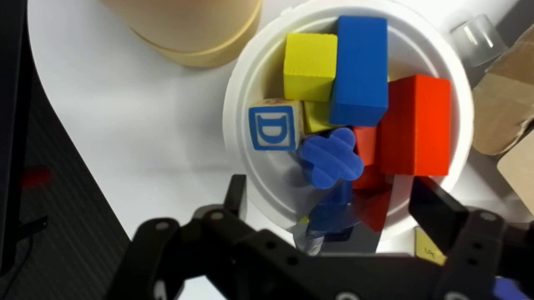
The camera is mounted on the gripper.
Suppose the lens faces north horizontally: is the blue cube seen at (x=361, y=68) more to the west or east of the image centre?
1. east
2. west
1.

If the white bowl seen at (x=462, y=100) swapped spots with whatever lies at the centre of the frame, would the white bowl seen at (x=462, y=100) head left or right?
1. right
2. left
2.

